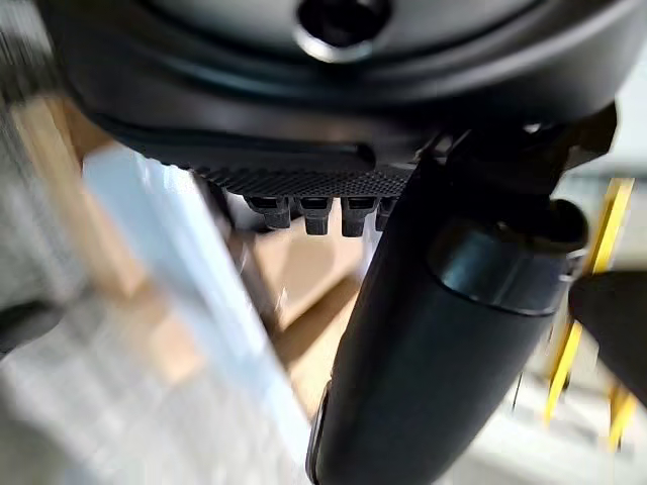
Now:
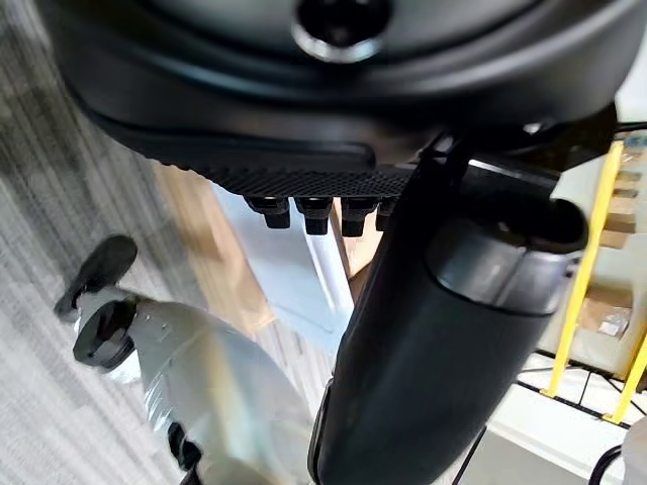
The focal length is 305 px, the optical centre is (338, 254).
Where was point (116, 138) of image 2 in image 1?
on the gripper
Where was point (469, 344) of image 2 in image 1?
on the gripper
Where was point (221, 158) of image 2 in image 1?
on the gripper
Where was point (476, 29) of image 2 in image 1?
on the gripper
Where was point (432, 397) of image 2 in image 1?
on the gripper
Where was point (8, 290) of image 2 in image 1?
out of view
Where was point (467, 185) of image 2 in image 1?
on the gripper
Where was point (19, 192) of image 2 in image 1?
out of view
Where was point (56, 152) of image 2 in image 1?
out of view
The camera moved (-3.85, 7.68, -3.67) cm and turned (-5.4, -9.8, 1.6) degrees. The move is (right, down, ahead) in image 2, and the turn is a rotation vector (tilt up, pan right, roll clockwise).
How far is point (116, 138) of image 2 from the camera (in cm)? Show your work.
In image 1: it moves with the camera, so can't triangulate
Depth ≈ 6.0 cm
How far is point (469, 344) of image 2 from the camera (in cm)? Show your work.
In image 1: it moves with the camera, so can't triangulate
Depth ≈ 6.3 cm
